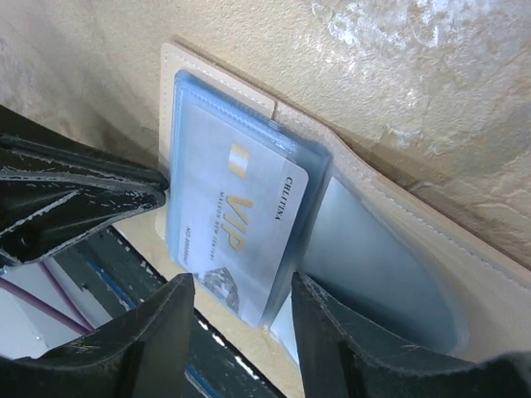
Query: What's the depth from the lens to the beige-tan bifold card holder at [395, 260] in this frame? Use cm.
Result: 11.7 centimeters
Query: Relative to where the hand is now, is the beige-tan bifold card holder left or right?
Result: Right
